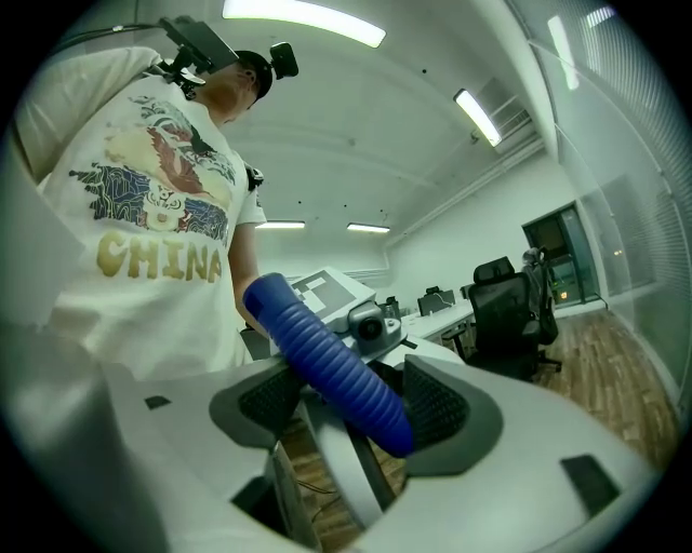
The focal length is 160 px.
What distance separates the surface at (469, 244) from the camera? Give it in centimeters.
about 333.6 centimeters
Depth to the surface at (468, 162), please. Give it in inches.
about 114.0 inches
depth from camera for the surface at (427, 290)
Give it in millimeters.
about 4263 millimeters
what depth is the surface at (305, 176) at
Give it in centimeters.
about 295.4 centimeters
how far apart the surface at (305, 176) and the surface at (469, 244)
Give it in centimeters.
about 401.1 centimeters
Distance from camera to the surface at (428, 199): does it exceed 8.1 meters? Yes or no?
no
